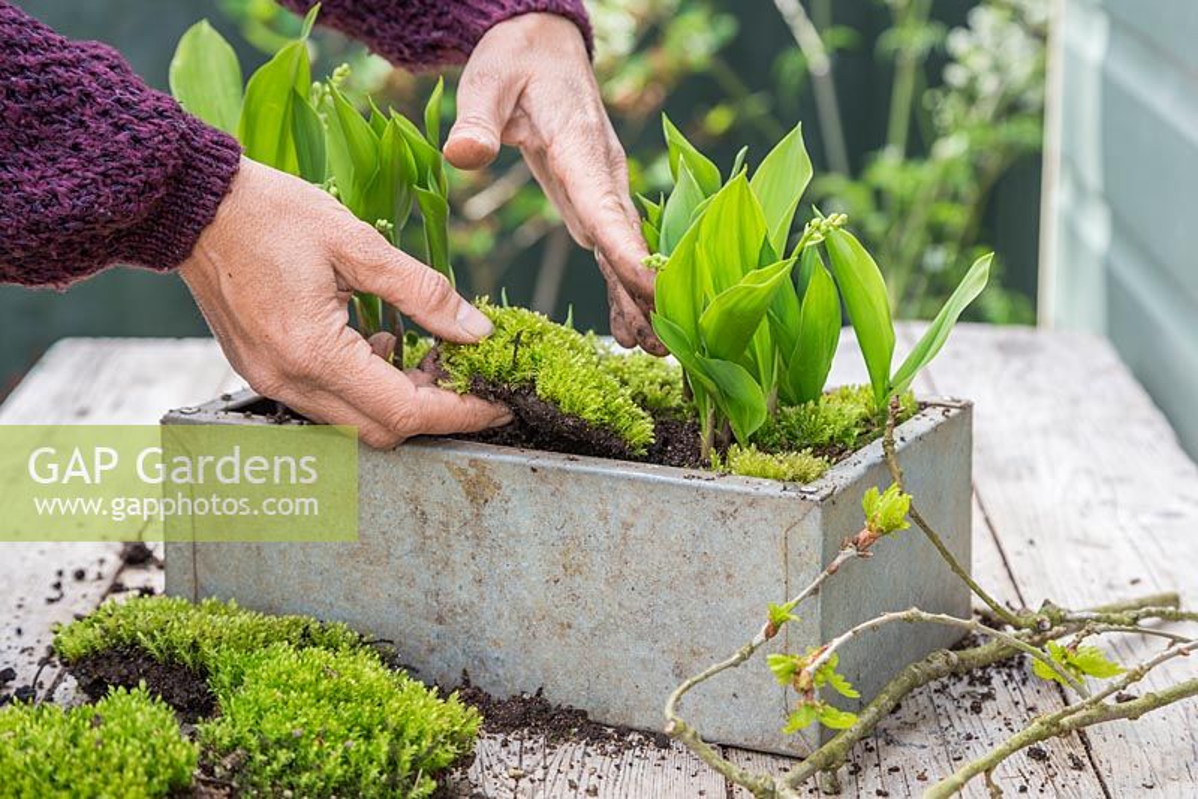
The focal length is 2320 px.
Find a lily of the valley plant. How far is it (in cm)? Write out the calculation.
Pixel: (770, 291)
Edges: (641, 198), (893, 395)
Span in the image = sqrt((893 - 641)**2 + (395 - 198)**2) = 320 px
Real span ~ 17.3 cm
Depth = focal length * real span / span in the image = 2320 * 17.3 / 320 = 125.4 cm
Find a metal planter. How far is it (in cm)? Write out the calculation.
Pixel: (613, 569)
Edges: (169, 569), (966, 563)
Span in the image = sqrt((966 - 169)**2 + (569 - 563)**2) = 797 px
Real span ~ 42.5 cm
Depth = focal length * real span / span in the image = 2320 * 42.5 / 797 = 123.7 cm
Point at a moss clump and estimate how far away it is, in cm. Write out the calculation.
Pixel: (192, 630)
Edges: (60, 630), (360, 636)
Span in the image = sqrt((360 - 60)**2 + (636 - 630)**2) = 300 px
Real span ~ 16.3 cm
Depth = focal length * real span / span in the image = 2320 * 16.3 / 300 = 126.1 cm
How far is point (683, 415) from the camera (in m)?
1.356
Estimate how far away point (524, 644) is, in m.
1.256
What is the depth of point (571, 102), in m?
1.407
